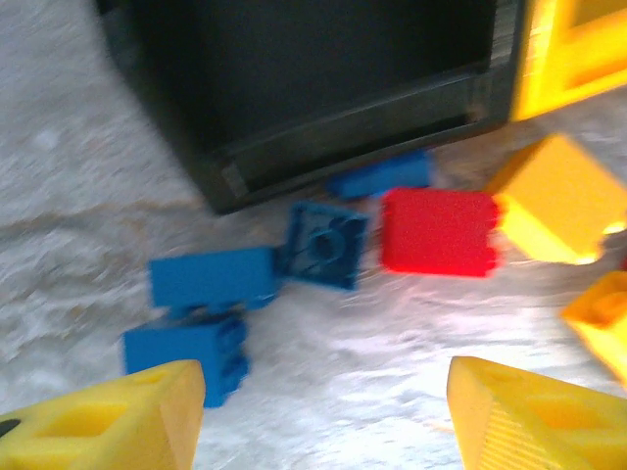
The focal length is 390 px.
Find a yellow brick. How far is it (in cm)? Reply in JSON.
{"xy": [558, 211], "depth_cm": 13.8}
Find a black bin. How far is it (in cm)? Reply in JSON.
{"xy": [343, 147], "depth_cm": 14.1}
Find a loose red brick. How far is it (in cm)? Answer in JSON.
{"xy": [438, 232], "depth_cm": 14.1}
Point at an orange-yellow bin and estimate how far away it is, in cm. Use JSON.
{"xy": [578, 49], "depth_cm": 12.4}
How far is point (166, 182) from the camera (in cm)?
18.1
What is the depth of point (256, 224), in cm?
17.8
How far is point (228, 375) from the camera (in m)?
0.15
